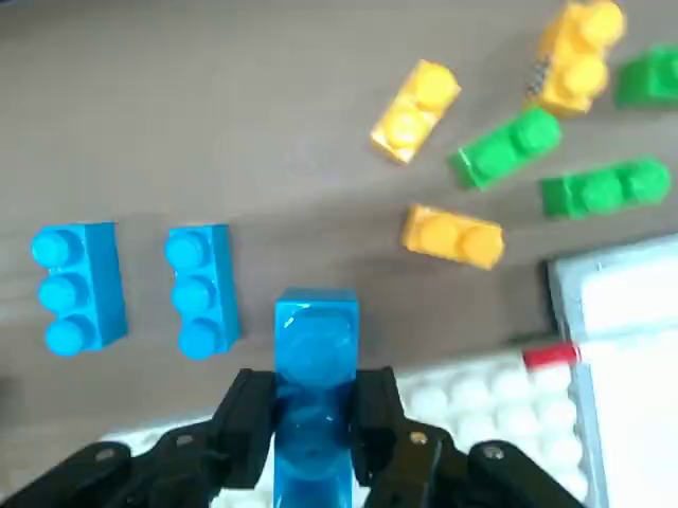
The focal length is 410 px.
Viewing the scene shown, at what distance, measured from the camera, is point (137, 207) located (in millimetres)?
326

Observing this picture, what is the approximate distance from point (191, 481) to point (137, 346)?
29.3 centimetres

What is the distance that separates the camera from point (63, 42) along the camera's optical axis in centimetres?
31.0

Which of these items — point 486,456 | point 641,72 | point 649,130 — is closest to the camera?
point 486,456

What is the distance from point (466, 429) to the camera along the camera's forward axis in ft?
1.019

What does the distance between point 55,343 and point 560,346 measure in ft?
1.178

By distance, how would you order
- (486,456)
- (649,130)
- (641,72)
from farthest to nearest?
(649,130)
(641,72)
(486,456)

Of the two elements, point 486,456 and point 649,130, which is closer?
point 486,456

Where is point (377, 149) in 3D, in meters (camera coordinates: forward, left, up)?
(0.317, -0.027, 0.084)

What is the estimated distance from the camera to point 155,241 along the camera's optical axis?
33.0 centimetres

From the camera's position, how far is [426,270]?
0.331 metres

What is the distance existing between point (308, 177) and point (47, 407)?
0.301 m

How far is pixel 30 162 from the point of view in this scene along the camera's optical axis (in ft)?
1.057

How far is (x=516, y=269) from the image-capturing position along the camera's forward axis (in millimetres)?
330

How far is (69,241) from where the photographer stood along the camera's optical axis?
0.920ft

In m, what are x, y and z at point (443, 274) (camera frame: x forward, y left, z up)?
(0.331, -0.082, -0.013)

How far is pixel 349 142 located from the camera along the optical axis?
318mm

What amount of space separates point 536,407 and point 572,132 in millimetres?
214

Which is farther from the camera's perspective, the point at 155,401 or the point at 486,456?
the point at 155,401

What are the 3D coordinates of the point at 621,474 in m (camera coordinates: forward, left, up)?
(0.326, -0.224, -0.174)

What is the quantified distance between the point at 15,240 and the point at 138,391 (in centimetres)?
15.9

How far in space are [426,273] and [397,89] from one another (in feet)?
0.476
